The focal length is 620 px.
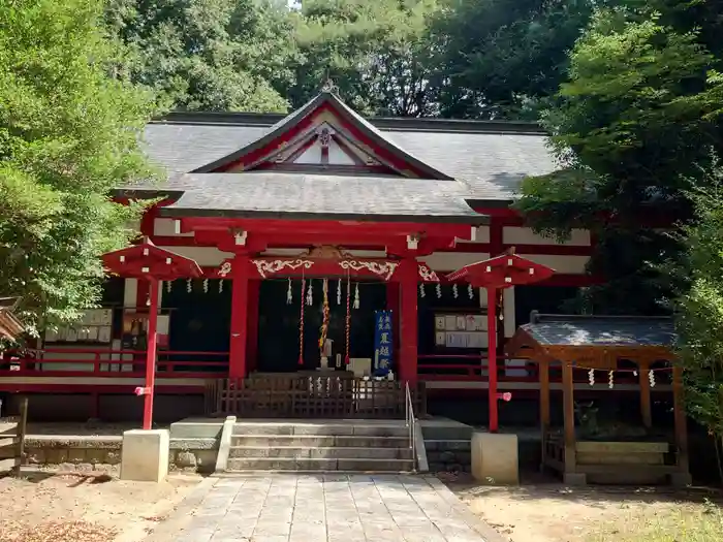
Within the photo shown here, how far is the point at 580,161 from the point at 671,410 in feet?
16.2

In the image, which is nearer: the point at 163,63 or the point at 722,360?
the point at 722,360

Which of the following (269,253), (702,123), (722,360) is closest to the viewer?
(722,360)

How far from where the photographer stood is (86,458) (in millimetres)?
9961

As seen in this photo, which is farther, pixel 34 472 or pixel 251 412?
pixel 251 412

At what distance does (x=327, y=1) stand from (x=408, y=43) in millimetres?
7841

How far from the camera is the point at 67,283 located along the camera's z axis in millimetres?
9945

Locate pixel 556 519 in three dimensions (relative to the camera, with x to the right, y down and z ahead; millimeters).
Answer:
(2288, 2925, 7309)

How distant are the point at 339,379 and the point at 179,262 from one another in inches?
143

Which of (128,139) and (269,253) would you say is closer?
(128,139)

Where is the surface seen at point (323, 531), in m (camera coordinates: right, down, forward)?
(-0.38, 2.66, 6.35)

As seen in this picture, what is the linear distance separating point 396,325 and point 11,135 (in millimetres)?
8489

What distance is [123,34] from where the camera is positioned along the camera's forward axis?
91.5ft

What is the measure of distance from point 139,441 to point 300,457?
2387 mm

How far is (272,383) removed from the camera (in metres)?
11.2

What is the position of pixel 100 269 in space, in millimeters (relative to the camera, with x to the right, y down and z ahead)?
(-4399, -17, 10492)

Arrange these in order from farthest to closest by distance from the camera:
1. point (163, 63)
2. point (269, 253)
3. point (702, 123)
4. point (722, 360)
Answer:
point (163, 63)
point (269, 253)
point (702, 123)
point (722, 360)

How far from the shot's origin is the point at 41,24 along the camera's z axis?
9.27 meters

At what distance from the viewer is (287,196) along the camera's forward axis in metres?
12.0

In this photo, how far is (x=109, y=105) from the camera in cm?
1005

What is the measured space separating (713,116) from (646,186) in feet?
5.90

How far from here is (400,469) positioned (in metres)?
9.55

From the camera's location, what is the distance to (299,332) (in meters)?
14.7
